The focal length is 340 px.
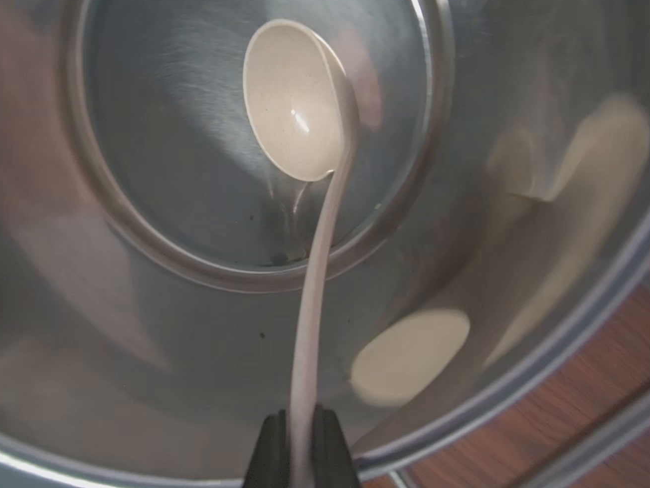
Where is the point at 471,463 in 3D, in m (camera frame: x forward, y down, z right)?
(0.324, 0.186, 0.130)

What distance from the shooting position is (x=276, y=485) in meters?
0.067

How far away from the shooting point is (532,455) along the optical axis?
0.328 meters

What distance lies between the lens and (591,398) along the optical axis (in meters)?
0.320

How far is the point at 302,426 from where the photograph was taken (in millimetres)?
84

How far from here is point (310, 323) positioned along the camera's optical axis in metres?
0.105

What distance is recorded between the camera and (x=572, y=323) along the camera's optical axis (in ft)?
0.343

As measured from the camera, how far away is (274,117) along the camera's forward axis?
188mm

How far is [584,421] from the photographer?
12.78 inches

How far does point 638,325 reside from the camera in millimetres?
308
